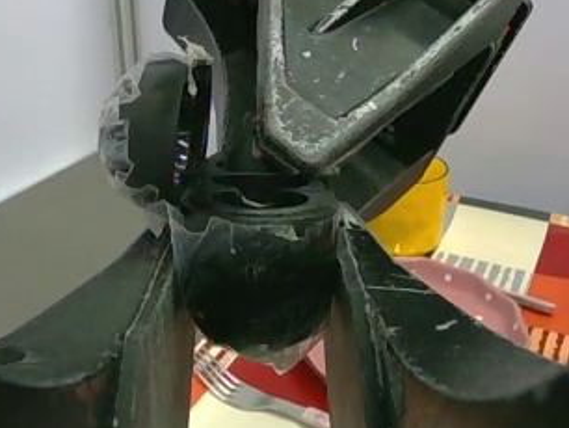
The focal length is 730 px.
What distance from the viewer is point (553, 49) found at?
0.78 m

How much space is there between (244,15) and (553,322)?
524 mm

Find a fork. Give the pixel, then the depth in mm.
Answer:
[253,399], 571 mm

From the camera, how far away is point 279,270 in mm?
111

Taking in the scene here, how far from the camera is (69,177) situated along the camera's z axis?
94.1 centimetres

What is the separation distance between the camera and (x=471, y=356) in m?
0.08

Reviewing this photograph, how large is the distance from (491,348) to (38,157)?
0.94 meters

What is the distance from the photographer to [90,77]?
1.01 meters

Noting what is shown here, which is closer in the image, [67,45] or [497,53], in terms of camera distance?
[497,53]

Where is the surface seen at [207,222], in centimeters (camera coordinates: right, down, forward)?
(-1.2, 0.1, 11.0)

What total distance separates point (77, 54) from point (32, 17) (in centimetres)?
9.8

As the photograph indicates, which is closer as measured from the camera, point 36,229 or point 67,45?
point 36,229

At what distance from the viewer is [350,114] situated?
5.33 inches

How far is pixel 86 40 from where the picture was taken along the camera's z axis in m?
0.98

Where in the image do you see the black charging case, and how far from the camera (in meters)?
(246,294), 0.111 meters

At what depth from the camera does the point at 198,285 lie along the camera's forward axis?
11.2 cm

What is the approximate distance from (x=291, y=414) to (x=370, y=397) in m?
0.49

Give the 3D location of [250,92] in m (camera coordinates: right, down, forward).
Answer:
(-0.009, -0.033, 0.193)

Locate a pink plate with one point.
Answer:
(469, 302)

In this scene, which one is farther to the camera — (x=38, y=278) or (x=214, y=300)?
(x=38, y=278)
